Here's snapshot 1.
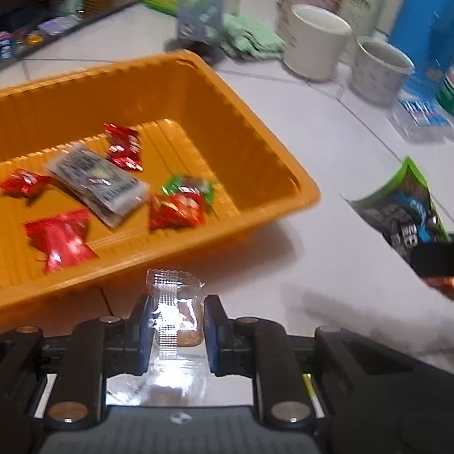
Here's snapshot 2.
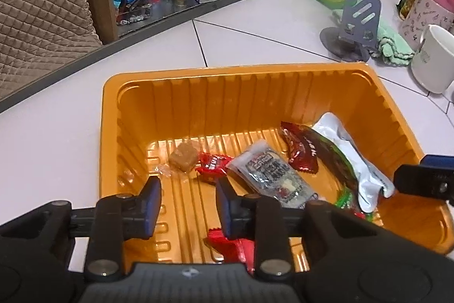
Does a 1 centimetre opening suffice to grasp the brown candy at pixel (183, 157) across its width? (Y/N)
N.
